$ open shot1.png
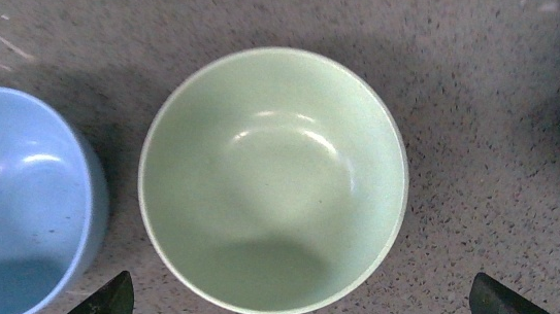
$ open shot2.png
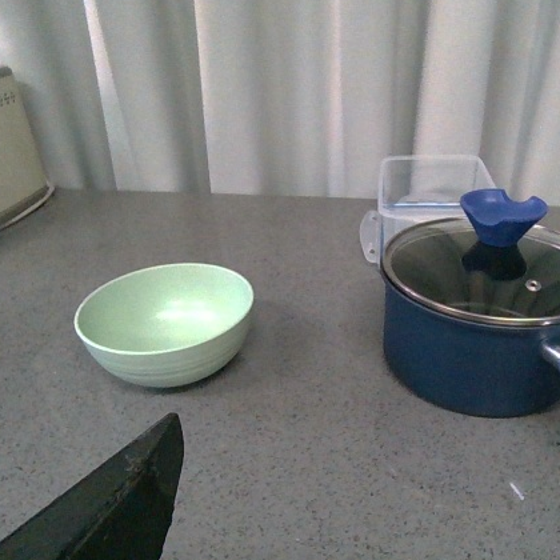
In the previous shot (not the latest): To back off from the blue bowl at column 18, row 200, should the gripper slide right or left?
right

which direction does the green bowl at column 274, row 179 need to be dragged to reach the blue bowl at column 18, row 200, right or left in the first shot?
left

